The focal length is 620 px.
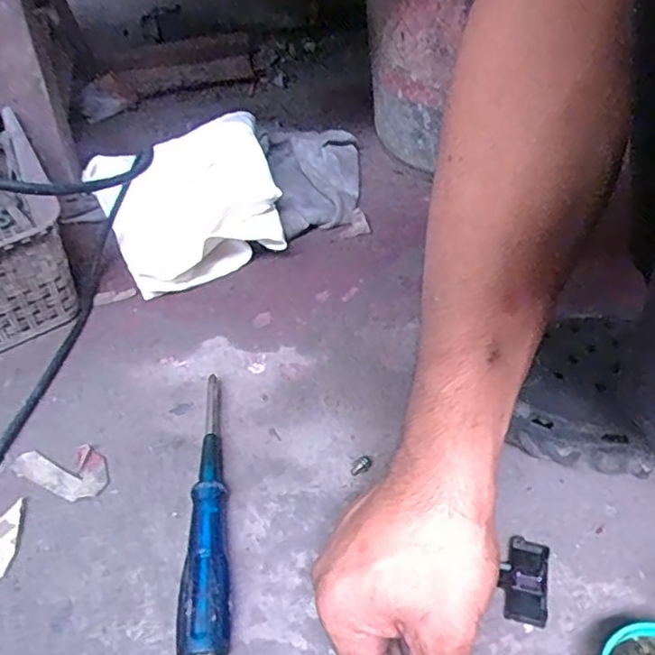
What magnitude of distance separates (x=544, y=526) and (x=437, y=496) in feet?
0.452

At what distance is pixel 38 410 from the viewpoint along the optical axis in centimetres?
44.9

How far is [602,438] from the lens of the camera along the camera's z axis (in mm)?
375

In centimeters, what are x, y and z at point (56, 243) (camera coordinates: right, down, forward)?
(-20.5, -6.4, 47.1)

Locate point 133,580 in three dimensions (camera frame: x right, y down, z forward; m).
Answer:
(-0.113, 0.147, 0.362)

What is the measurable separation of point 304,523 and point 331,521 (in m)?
0.017

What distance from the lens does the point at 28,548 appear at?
14.95 inches

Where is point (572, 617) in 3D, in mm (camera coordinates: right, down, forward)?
(132, 156, 336)

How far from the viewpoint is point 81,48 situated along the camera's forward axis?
2.498 feet

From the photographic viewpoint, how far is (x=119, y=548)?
0.376 meters

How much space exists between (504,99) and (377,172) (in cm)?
40.7

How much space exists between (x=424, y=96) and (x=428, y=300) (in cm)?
36.7

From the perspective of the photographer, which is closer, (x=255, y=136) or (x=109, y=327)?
(x=109, y=327)

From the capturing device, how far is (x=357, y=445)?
16.57 inches

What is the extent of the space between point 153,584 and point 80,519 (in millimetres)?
70

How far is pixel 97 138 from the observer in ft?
2.283

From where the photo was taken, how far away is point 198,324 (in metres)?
0.513

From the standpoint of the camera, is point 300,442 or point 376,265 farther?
point 376,265

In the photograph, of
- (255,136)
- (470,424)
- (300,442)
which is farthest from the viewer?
(255,136)

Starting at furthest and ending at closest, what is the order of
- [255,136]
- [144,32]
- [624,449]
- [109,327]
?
[144,32], [255,136], [109,327], [624,449]

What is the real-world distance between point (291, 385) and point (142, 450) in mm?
113

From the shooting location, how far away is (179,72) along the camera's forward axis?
31.42 inches

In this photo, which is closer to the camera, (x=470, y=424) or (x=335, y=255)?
(x=470, y=424)
